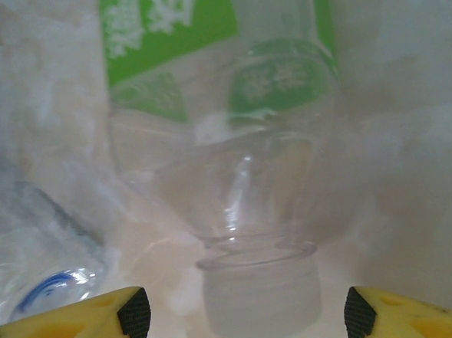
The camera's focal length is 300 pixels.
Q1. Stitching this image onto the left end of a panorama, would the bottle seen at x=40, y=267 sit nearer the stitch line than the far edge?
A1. no

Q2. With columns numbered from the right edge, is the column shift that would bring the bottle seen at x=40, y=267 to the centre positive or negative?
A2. negative

